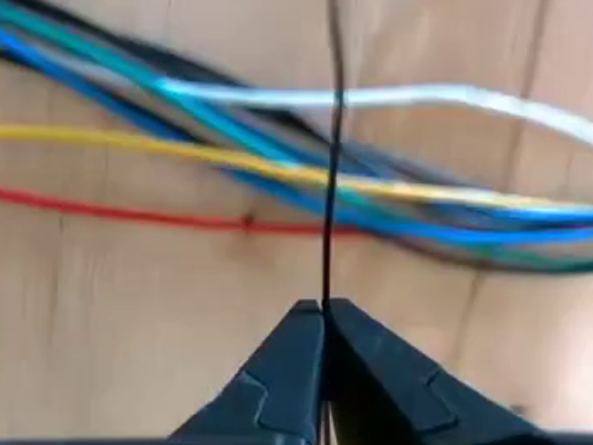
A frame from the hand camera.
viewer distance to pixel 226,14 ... 0.122 m
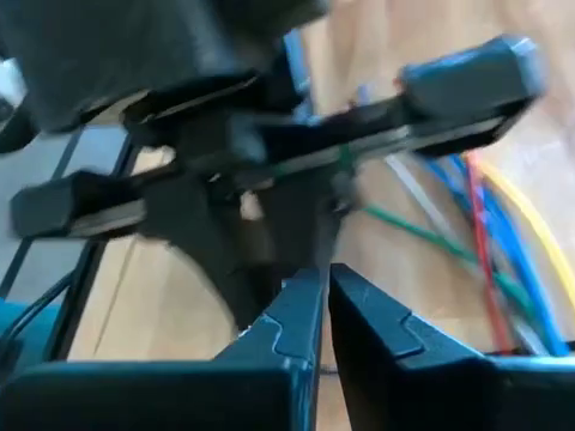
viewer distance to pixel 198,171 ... 0.120 m
